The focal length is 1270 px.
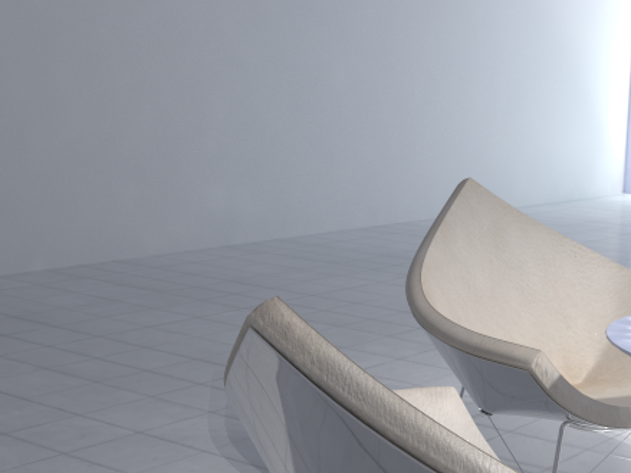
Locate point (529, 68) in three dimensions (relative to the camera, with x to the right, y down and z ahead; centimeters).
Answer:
(167, -131, 992)

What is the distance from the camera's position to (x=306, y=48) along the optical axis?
25.2ft

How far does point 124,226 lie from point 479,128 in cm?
360

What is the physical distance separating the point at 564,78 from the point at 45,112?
544 cm

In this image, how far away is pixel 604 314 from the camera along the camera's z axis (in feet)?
11.2

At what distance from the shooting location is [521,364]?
2674 mm

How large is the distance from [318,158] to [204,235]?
1.09 metres

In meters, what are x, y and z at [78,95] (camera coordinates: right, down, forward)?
(-1.18, -0.70, 6.31)

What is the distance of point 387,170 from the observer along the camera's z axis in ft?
27.9

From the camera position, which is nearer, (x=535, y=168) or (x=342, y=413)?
(x=342, y=413)

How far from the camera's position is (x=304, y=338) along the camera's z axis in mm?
1532

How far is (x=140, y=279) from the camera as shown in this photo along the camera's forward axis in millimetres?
6073

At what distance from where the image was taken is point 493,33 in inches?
371

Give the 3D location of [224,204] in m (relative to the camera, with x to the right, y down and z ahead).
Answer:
(-0.52, -0.18, 7.26)

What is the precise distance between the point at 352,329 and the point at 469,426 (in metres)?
2.81

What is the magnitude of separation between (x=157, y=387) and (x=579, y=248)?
145cm

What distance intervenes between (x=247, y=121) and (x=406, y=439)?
595cm

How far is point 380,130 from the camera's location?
27.6 feet

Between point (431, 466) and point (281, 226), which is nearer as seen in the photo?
point (431, 466)

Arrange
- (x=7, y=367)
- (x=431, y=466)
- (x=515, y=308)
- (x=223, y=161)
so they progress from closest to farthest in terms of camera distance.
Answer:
(x=431, y=466)
(x=515, y=308)
(x=7, y=367)
(x=223, y=161)

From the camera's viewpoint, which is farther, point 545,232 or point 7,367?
point 7,367

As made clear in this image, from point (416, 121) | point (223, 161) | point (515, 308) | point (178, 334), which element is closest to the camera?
point (515, 308)

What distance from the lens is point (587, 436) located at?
12.2ft
